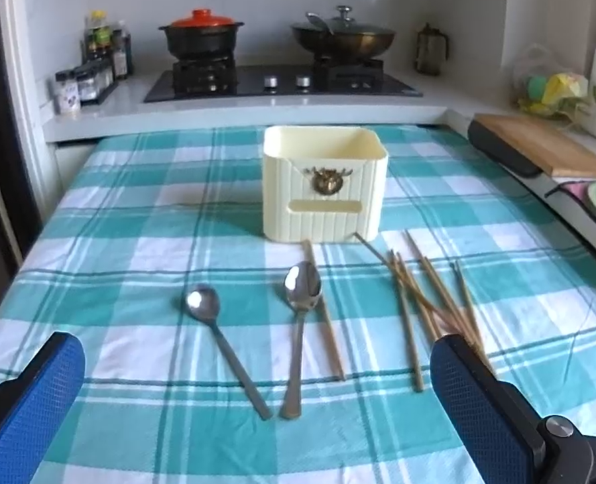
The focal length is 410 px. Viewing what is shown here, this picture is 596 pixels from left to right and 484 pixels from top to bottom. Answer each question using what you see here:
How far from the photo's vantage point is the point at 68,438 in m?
0.294

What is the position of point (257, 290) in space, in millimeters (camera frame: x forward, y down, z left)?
(485, 57, 48)

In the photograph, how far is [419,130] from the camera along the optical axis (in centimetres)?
98.5

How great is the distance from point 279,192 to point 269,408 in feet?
0.906

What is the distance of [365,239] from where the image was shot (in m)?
0.570

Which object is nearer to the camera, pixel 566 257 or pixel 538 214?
pixel 566 257

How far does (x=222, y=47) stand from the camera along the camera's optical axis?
3.542 feet

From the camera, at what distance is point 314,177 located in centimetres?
51.3

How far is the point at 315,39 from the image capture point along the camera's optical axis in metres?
1.068

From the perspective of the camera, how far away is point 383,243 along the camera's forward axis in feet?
1.896

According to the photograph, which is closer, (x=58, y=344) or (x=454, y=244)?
(x=58, y=344)

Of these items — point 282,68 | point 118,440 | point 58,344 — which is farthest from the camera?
point 282,68

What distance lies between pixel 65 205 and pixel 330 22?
0.910 m

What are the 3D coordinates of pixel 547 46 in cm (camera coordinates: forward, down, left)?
(100.6, -57.9, -78.8)

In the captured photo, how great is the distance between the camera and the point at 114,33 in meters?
1.147

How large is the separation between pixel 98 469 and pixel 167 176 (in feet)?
1.829

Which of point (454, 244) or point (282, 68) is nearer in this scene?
point (454, 244)

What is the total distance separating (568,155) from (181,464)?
0.848m

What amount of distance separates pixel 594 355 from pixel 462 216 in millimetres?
322

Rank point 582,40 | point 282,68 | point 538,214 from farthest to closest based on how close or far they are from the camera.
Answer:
point 282,68, point 582,40, point 538,214

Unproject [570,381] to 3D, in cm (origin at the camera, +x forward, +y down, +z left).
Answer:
(36.4, 15.4, -30.2)

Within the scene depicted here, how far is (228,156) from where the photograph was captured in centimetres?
81.7

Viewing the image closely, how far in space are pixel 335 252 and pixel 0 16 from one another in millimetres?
837
